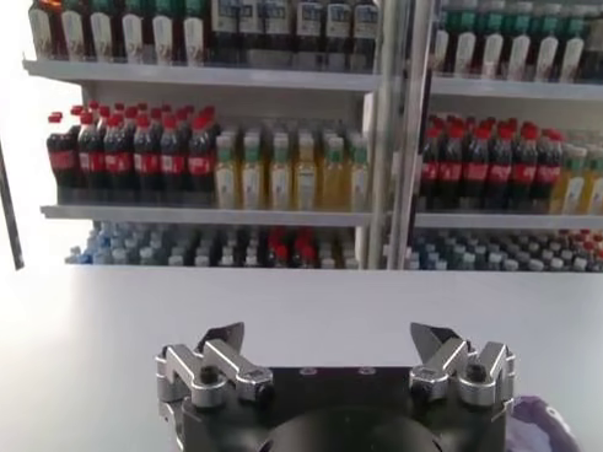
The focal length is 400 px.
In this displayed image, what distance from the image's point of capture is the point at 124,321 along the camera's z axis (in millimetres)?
455

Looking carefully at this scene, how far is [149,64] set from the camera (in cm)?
101.6

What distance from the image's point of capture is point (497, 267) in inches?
46.44

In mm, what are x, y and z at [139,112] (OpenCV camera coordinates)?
(-465, -325, 1164)

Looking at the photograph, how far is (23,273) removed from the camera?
55.0 cm

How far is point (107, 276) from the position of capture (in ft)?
1.802

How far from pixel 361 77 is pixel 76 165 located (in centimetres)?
77.7

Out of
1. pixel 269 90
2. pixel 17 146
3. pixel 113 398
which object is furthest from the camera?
pixel 17 146

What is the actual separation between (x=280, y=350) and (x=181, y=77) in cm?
82.0

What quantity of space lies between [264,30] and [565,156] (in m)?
0.904

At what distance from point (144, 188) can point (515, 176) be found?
3.381ft

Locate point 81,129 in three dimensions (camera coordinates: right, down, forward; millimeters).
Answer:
(-576, -252, 1062)

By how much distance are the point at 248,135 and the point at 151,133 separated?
0.821 ft

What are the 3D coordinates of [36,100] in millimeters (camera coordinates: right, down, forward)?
(-1011, -479, 1545)

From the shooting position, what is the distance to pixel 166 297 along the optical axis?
0.508 m

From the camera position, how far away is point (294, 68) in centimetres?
103.9

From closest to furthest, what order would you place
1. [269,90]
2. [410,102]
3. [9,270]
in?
[410,102]
[269,90]
[9,270]

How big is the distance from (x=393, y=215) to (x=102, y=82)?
3.402 ft

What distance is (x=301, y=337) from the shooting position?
1.457 feet

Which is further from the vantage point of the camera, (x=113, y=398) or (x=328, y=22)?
(x=328, y=22)

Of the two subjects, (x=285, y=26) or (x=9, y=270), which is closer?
(x=285, y=26)

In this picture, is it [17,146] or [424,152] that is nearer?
[424,152]

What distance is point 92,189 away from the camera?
42.90 inches
